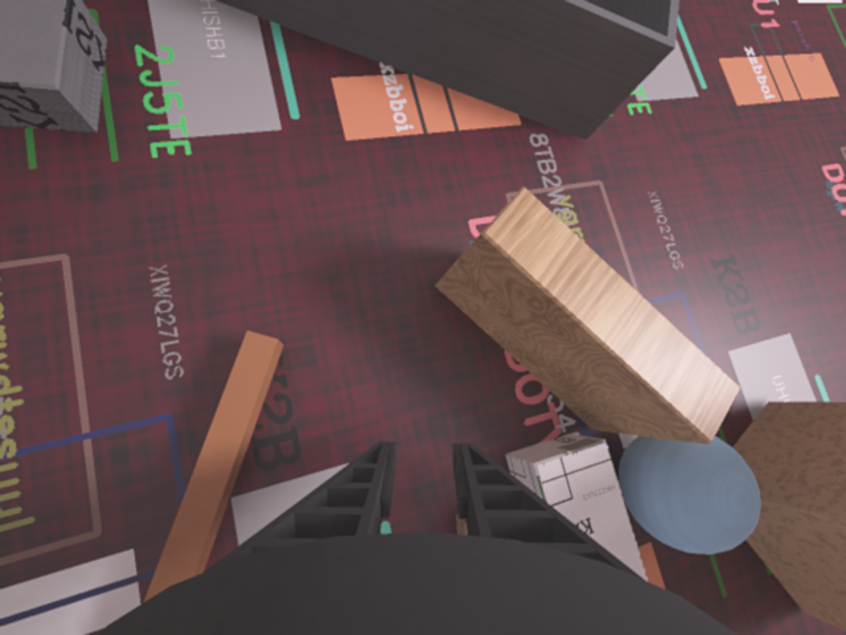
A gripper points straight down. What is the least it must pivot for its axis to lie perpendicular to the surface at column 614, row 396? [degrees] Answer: 90
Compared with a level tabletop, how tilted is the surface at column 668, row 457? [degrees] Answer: 63
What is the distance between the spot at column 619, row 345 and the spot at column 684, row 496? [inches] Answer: 2.3
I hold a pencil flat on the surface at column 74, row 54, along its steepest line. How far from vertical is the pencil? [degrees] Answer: 0
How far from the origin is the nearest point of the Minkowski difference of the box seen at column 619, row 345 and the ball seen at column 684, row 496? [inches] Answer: 0.3
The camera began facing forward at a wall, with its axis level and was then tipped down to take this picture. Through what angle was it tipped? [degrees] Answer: 73
